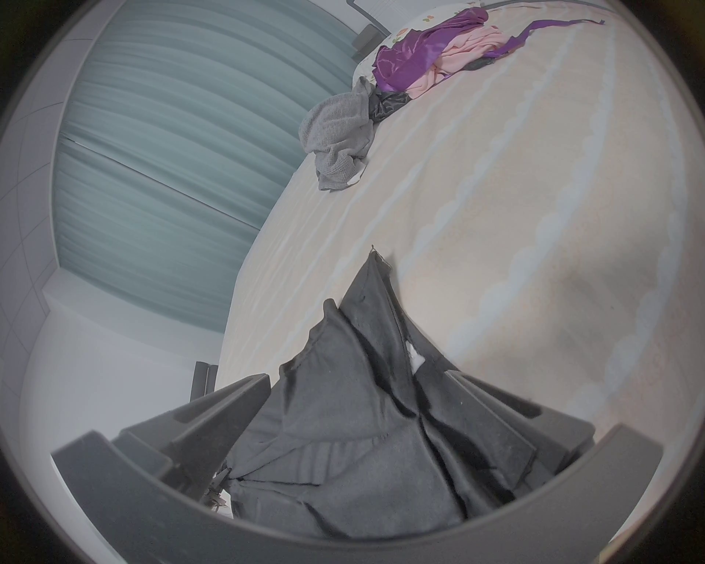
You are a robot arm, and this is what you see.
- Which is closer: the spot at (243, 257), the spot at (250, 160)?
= spot at (250, 160)
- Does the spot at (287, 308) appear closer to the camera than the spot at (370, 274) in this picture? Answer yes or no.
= No.
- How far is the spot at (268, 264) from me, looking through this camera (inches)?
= 21.7
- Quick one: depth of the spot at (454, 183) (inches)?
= 5.6
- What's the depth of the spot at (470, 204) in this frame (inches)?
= 4.9
